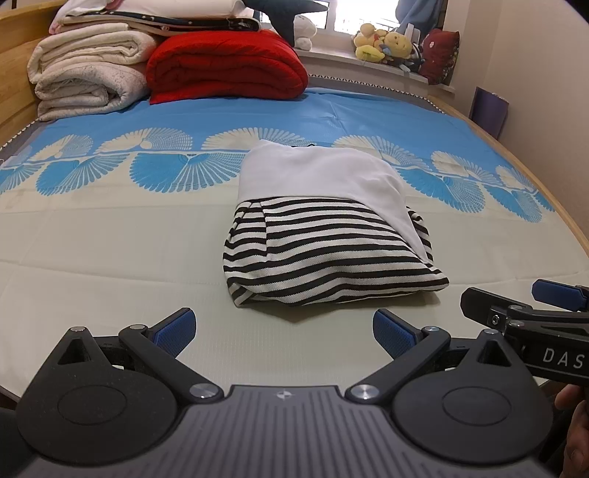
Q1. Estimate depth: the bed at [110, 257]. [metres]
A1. approx. 0.342 meters

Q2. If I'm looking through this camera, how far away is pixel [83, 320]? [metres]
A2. approx. 0.269 meters

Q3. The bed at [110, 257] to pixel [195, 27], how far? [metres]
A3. approx. 0.896 meters

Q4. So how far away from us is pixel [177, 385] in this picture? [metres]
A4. approx. 0.061 meters

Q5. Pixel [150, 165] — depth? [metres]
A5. approx. 0.521 meters

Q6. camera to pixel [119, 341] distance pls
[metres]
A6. approx. 0.084 meters

